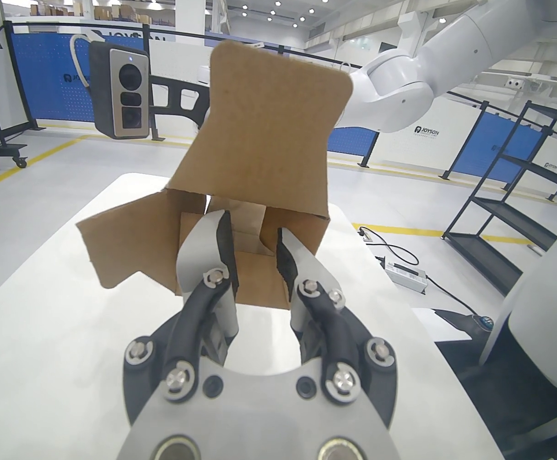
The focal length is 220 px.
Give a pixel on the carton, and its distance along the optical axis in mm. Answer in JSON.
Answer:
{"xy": [269, 138], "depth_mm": 84}

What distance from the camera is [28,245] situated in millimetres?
980

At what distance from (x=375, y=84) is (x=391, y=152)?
3.408m

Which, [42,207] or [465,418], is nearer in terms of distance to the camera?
[465,418]

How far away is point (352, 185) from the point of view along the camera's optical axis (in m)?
2.621

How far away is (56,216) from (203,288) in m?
1.757

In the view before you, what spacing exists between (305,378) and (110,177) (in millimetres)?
2223

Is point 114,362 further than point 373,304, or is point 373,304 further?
point 373,304

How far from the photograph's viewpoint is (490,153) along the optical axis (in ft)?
10.758

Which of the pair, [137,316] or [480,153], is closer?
[137,316]

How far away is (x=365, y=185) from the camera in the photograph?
106.00 inches

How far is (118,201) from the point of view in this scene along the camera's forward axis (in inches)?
16.72

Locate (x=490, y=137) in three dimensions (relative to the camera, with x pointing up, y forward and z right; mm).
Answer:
(1323, 3122, 3036)

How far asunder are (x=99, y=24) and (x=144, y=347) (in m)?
3.542

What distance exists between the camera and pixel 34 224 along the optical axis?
110.5 cm

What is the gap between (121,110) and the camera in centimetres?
15.8

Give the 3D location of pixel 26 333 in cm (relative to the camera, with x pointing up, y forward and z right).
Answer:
(-11.1, 19.4, -27.0)

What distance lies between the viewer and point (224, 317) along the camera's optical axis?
8.5 cm
